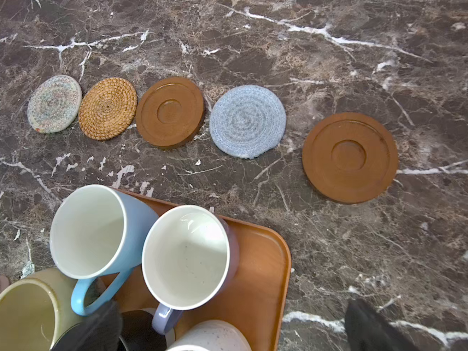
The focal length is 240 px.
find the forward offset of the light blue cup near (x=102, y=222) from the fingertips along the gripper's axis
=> About 15.7 cm.
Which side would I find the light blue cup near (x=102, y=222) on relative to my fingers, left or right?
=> Left.
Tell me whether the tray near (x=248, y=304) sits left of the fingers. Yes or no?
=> No.
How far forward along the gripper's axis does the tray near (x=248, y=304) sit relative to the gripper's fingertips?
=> About 12.4 cm.
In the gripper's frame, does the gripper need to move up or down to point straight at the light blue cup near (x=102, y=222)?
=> Down.
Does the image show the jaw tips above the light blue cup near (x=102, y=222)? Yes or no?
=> No.
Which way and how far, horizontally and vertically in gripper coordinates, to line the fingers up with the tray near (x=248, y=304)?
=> 2.3 cm to the right, then 16.1 cm down.
